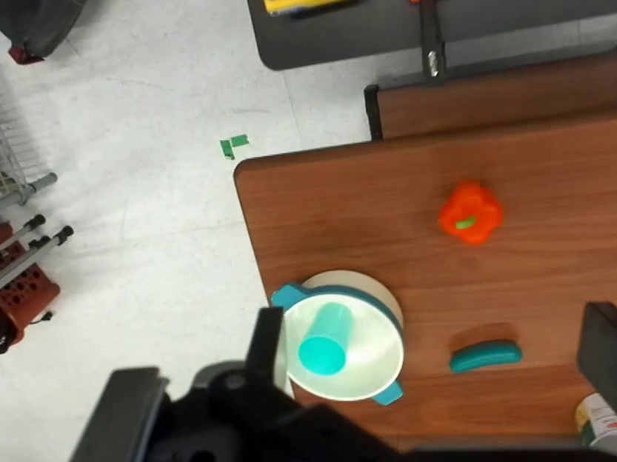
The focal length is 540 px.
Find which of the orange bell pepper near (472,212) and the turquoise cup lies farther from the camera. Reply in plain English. Comparing how far the orange bell pepper near (472,212) and the turquoise cup are from the camera, the farther is the turquoise cup.
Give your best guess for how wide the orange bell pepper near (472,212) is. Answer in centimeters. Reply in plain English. The span of the orange bell pepper near (472,212) from edge to edge is 4.2 centimeters.
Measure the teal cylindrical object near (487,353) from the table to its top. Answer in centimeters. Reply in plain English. The teal cylindrical object near (487,353) rises 2.1 centimeters from the table.
